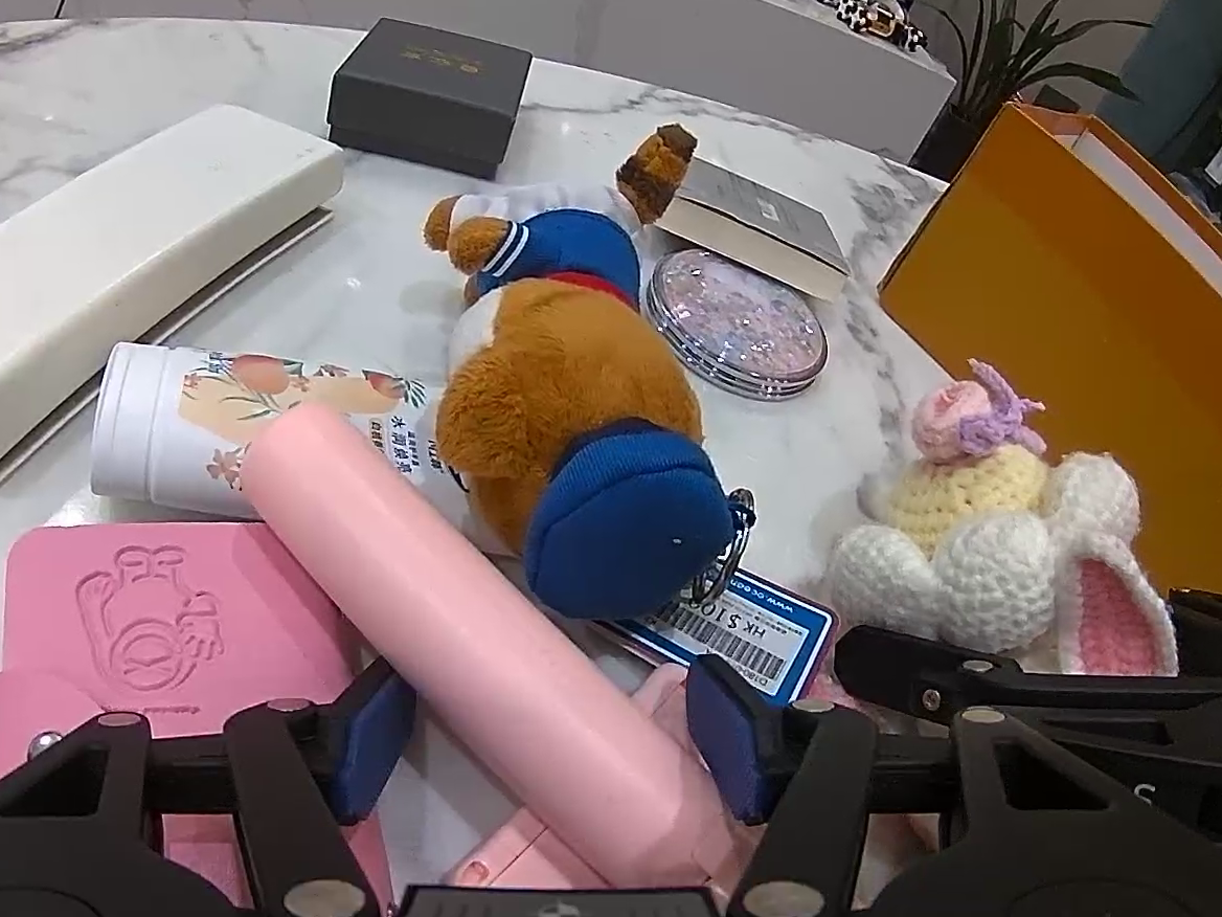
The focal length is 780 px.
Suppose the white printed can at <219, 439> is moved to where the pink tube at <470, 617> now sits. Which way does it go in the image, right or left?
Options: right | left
right
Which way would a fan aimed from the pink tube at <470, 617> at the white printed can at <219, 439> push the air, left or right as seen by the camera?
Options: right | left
left
